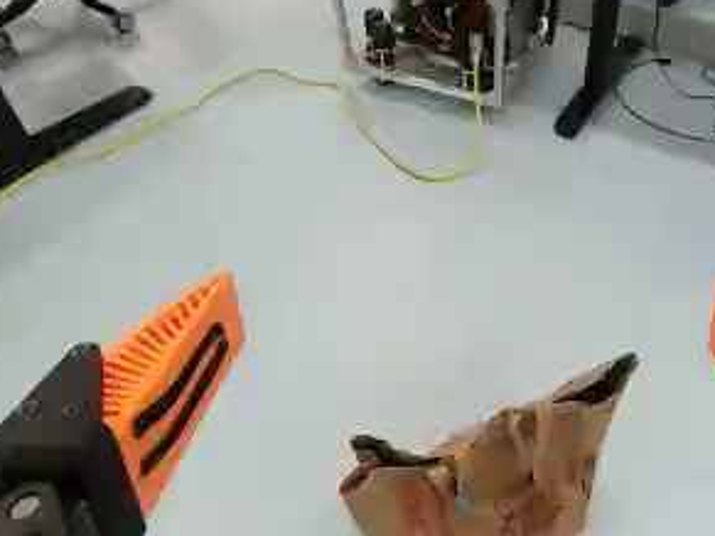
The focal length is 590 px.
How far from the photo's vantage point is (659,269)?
115.4 centimetres

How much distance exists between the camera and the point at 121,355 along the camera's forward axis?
0.525 ft

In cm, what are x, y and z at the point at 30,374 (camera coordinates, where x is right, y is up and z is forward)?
(-57.1, -17.7, 123.3)

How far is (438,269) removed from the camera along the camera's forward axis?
124.2 centimetres

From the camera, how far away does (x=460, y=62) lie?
4.925ft

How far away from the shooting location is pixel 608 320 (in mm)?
1100

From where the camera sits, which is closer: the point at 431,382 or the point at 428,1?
the point at 431,382

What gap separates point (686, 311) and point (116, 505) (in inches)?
46.06

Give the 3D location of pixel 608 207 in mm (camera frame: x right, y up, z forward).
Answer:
(574, 134, 1276)

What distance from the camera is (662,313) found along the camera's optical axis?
1.089 meters

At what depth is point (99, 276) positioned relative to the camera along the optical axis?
136.1 cm

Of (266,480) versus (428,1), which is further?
(428,1)

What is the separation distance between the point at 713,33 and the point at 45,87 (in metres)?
2.040

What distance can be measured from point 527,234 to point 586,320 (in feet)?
0.806

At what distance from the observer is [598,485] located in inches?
36.50

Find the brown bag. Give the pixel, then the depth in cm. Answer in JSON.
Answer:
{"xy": [495, 515], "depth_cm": 80.0}

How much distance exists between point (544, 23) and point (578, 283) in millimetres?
923

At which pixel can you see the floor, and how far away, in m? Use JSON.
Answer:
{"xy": [305, 293], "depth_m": 1.254}

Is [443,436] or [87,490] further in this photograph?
[443,436]
